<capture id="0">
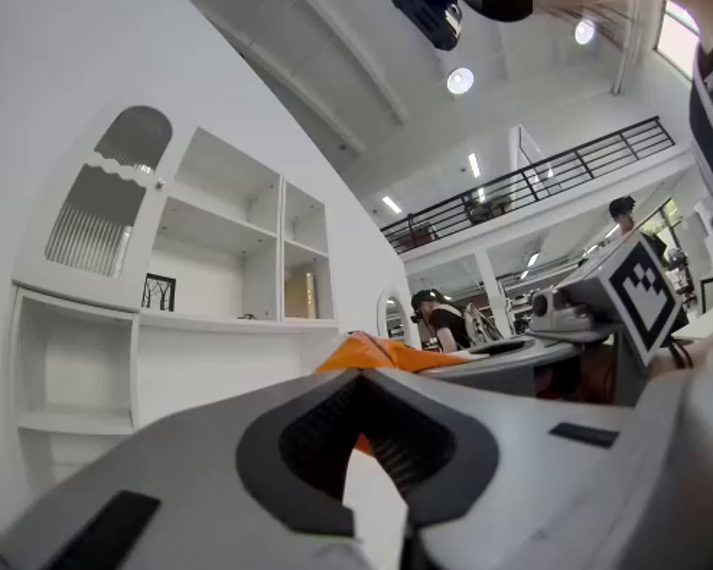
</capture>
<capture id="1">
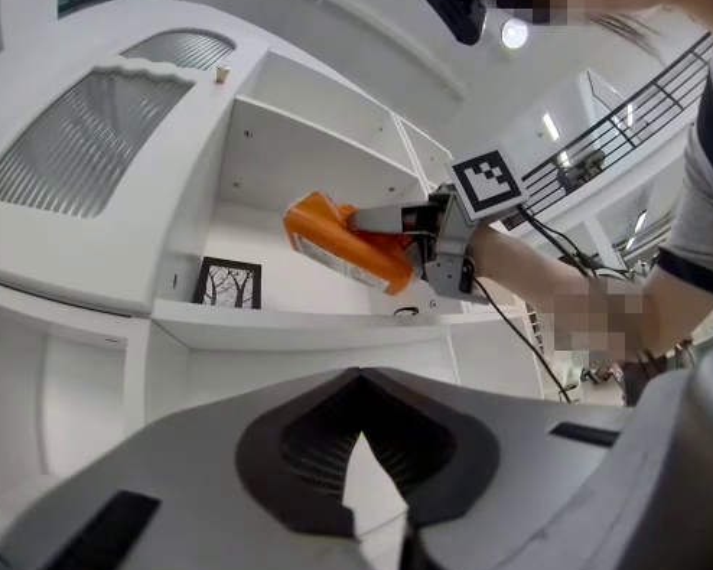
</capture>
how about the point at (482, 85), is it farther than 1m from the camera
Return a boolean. True
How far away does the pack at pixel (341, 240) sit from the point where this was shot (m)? 0.230m.
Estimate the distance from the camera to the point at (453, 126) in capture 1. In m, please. 2.512m.
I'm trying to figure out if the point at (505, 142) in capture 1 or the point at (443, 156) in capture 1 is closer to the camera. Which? The point at (443, 156) in capture 1.
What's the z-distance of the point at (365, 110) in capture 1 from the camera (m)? 0.504m.
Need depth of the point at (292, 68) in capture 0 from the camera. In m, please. 1.818m.
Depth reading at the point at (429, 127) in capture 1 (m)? 2.595m.
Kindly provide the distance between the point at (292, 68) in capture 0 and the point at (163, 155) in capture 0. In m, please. 2.643m.
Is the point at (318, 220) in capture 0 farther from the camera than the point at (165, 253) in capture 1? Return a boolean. True
